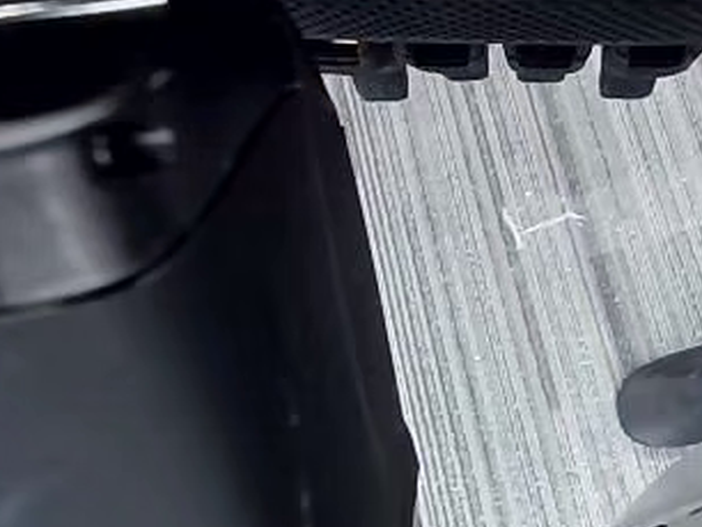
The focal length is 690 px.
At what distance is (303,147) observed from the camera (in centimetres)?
6.3

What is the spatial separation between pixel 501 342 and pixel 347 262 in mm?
521

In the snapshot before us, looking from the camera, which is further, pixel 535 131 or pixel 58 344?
pixel 535 131

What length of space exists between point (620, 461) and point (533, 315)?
0.429 ft

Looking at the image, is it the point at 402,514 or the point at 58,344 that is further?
the point at 402,514

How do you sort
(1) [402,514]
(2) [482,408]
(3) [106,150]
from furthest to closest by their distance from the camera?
1. (2) [482,408]
2. (1) [402,514]
3. (3) [106,150]

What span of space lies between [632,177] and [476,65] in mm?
475

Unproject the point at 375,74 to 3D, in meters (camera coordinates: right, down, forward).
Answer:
(0.004, -0.032, 0.116)

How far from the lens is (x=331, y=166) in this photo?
0.072 metres

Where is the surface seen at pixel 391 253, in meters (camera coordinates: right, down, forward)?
(0.036, -0.009, 0.623)

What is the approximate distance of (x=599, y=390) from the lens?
1.780ft

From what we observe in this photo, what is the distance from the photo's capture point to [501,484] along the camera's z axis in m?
0.565

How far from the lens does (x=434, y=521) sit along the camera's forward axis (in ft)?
1.910

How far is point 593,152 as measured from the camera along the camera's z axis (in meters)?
0.563

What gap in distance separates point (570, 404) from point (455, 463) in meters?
0.107

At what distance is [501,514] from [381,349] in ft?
1.718

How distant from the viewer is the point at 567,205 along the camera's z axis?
1.860 feet

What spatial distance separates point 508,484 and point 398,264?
0.204 metres

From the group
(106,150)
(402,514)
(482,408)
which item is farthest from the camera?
(482,408)

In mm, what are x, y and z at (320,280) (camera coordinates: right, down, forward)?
(-3, 2, 64)

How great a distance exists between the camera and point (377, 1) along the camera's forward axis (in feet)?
0.264

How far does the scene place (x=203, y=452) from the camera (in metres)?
0.054

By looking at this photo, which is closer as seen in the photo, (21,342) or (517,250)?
(21,342)
